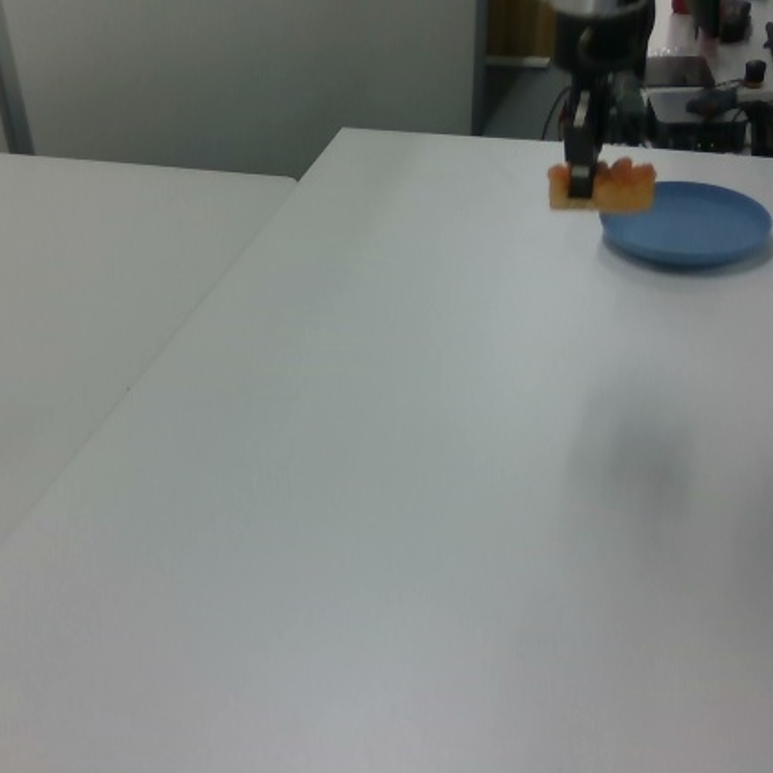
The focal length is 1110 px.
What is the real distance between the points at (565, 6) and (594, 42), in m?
0.04
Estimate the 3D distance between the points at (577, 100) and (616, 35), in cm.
6.5
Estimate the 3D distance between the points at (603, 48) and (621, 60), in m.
0.02
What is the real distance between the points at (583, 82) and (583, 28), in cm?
4.9
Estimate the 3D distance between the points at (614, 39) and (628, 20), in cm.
2.4
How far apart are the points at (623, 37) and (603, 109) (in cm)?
7.0
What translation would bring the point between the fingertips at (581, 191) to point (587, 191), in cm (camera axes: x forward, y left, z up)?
-1.9, 0.0, -0.4
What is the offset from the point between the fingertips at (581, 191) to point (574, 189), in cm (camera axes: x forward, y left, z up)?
-1.8, 1.2, -0.2
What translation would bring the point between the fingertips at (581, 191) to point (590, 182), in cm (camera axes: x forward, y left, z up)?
-2.1, -0.3, 0.5
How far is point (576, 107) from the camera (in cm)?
104.3
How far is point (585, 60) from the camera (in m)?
1.02
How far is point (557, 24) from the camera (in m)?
1.03
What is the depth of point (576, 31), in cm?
101.0
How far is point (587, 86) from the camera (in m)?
1.03
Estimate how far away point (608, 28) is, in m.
1.00
